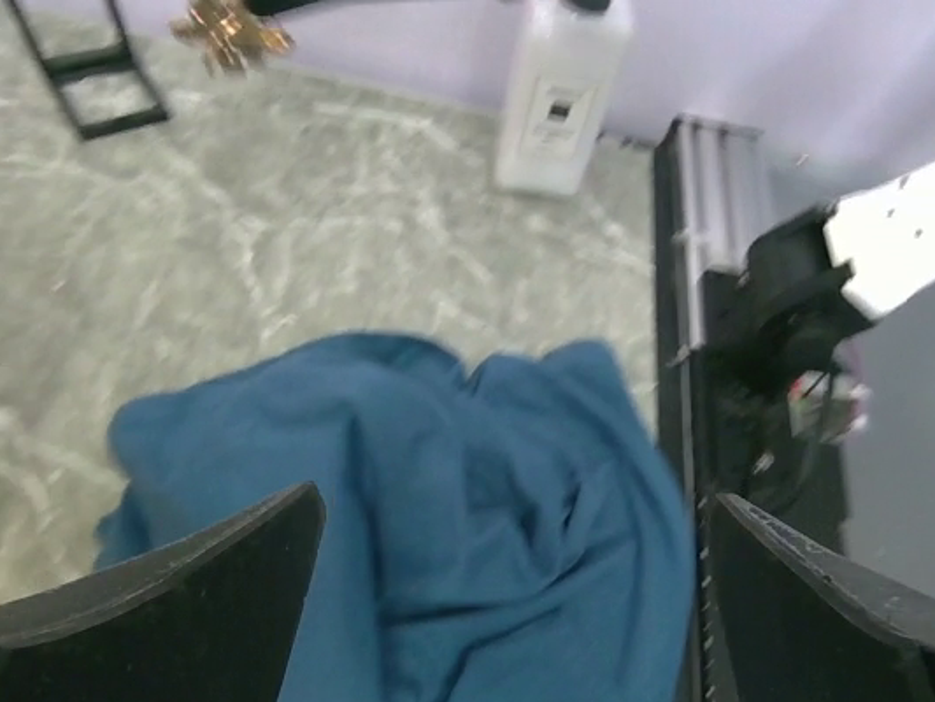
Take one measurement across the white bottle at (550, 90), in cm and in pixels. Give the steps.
Actual span ≈ 7.3 cm
Opposite edges: (511, 83), (607, 102)
Span in the image = √((607 − 511)² + (102 − 83)²) = 98 px
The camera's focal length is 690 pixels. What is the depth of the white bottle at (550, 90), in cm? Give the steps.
Distance from the camera = focal length × actual span / span in the image = 690 × 7.3 / 98 = 51.4 cm
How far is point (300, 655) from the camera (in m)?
0.325
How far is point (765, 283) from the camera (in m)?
0.449
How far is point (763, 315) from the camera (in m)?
0.447
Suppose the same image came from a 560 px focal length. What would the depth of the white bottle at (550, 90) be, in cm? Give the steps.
Distance from the camera = focal length × actual span / span in the image = 560 × 7.3 / 98 = 41.7 cm
